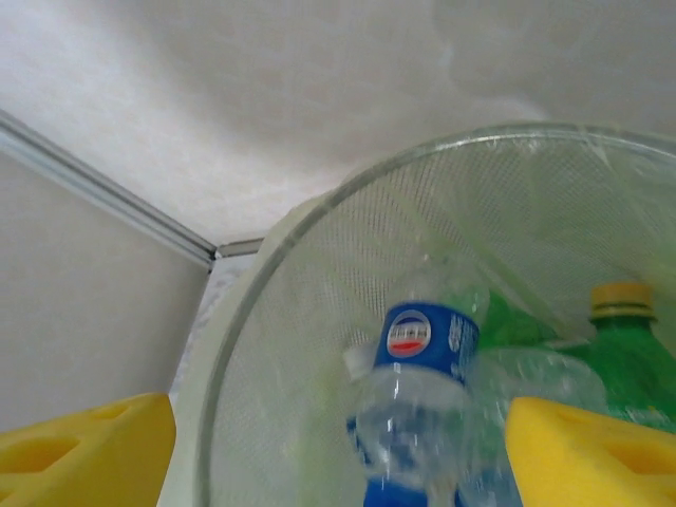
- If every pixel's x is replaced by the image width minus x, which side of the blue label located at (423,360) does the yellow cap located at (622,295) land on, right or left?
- left
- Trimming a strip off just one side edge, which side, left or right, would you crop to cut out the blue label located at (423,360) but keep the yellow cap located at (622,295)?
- left
